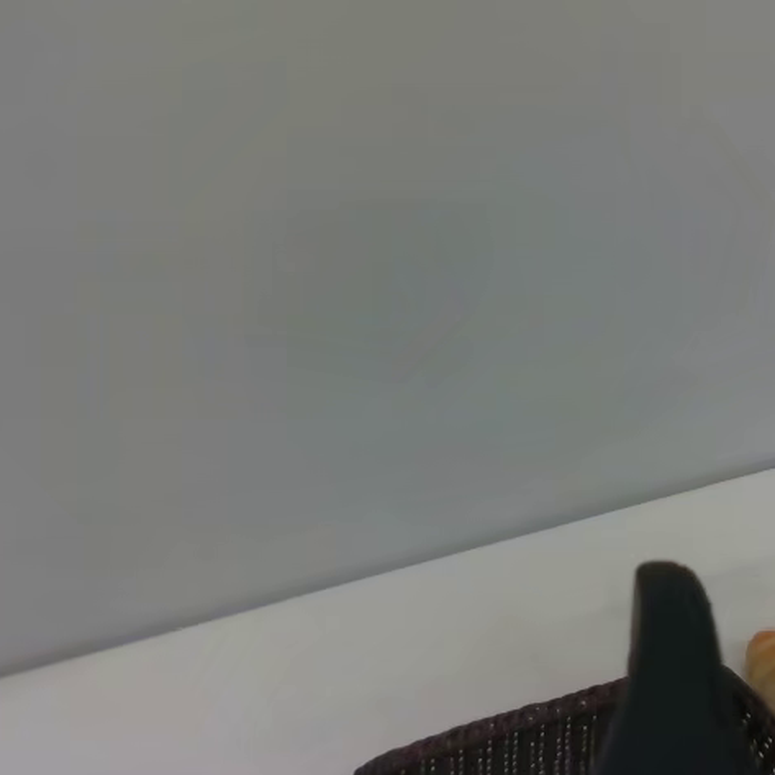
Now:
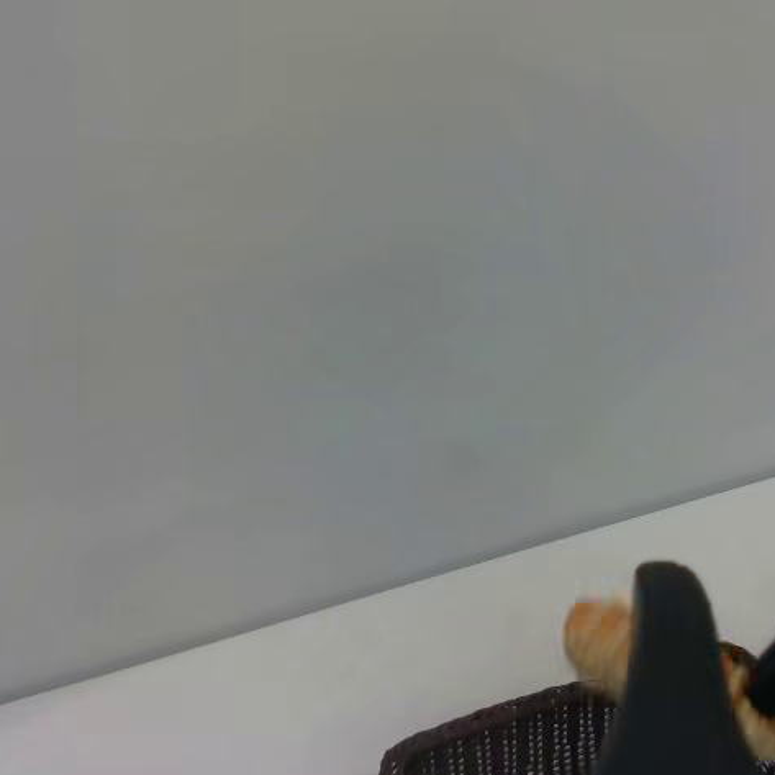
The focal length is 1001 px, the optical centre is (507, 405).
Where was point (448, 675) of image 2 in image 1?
[419, 674]
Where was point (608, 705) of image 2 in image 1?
[587, 723]
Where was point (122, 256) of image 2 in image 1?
[90, 230]
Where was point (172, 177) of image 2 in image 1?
[148, 148]
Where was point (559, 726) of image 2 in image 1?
[536, 745]
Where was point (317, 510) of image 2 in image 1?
[289, 497]
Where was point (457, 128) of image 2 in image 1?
[459, 107]
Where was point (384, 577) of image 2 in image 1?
[356, 565]
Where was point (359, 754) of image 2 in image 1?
[325, 756]
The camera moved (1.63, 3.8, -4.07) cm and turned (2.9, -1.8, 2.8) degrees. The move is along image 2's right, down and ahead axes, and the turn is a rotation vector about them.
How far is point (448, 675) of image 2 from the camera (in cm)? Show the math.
In image 1: (419, 674)
Lens distortion: small
With the camera's turn undone = (419, 674) rotated by (-2.9, 1.8, -2.8) degrees = (464, 732)
Disparity in y = 732 − 675 = 57 px
Pixels from centre = 732 − 405 = 327 px
Depth = (focal length × move down − pixels from centre × move ahead) / disparity = (1001 × 3.8 − 327 × (-4.07)) / 57 = (3803.8 − (-1330.89)) / 57 = 5134.69 / 57 = 90.1 cm
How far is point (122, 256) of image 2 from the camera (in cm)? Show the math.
In image 1: (90, 230)
Lens distortion: small
With the camera's turn undone = (90, 230) rotated by (-2.9, 1.8, -2.8) degrees = (123, 303)
Disparity in y = 303 − 256 = 47 px
Pixels from centre = 303 − 405 = -102 px
Depth = (focal length × move down − pixels from centre × move ahead) / disparity = (1001 × 3.8 − (-102) × (-4.07)) / 47 = (3803.8 − 415.14) / 47 = 3388.66 / 47 = 72.1 cm
